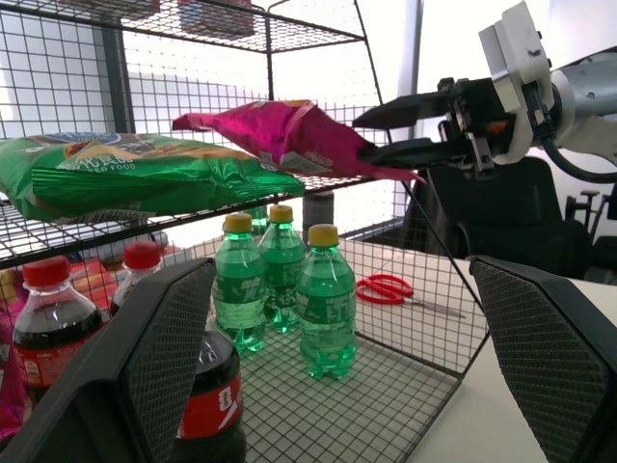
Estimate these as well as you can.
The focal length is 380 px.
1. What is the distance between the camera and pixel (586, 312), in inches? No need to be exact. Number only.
3
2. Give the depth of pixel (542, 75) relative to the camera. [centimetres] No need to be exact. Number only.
23
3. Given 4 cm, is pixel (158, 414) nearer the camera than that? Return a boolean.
false
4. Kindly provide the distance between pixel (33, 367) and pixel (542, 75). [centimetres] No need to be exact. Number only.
40
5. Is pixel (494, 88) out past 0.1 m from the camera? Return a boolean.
true
